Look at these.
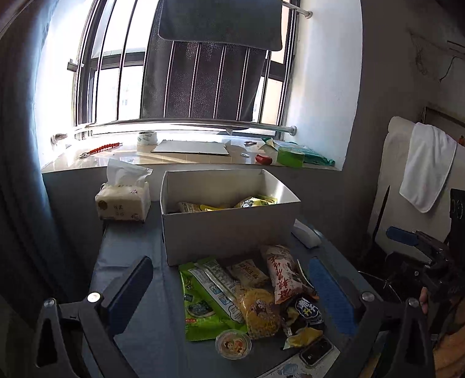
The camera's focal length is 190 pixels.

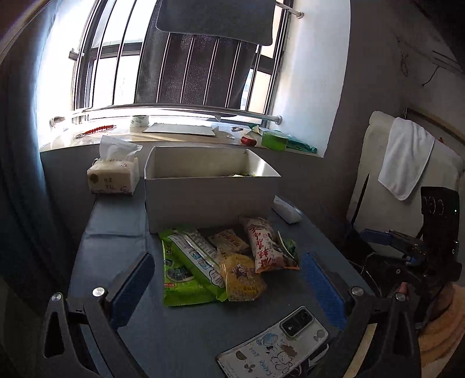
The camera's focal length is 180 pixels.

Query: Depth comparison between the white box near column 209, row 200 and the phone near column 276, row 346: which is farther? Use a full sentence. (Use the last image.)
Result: Between the phone near column 276, row 346 and the white box near column 209, row 200, the one that lies farther from the camera is the white box.
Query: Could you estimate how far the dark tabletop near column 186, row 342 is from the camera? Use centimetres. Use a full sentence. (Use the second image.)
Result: The estimated depth of the dark tabletop near column 186, row 342 from the camera is 17 centimeters.
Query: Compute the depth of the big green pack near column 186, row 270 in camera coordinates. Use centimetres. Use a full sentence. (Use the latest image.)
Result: In camera coordinates, the big green pack near column 186, row 270 has a depth of 26 centimeters.
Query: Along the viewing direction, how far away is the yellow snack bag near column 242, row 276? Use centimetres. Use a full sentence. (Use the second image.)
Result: The yellow snack bag near column 242, row 276 has a depth from the camera of 25 centimeters.
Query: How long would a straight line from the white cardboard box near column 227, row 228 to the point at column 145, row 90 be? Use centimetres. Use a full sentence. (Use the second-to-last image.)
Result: A string stretched from the white cardboard box near column 227, row 228 to the point at column 145, row 90 would measure 82 centimeters.
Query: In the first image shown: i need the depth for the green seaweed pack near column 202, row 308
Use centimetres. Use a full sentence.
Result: As far as I can tell, the green seaweed pack near column 202, row 308 is 24 centimeters from the camera.
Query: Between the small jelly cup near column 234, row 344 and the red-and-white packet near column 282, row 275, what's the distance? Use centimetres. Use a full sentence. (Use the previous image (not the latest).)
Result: The distance of the small jelly cup near column 234, row 344 from the red-and-white packet near column 282, row 275 is about 14 centimeters.
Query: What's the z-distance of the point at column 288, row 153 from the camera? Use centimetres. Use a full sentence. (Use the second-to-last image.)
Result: Looking through the camera, the point at column 288, row 153 is about 64 centimeters away.
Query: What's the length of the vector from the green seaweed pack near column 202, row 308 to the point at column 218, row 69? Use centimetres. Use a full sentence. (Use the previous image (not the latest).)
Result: The direct distance between the green seaweed pack near column 202, row 308 and the point at column 218, row 69 works out to 98 centimeters.
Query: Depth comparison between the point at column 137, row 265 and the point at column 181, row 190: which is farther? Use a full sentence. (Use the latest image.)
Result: Looking at the point at column 137, row 265 and the point at column 181, row 190, the one further back is the point at column 181, row 190.
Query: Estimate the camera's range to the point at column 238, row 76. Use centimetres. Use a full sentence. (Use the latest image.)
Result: The point at column 238, row 76 sits 83 centimeters from the camera.
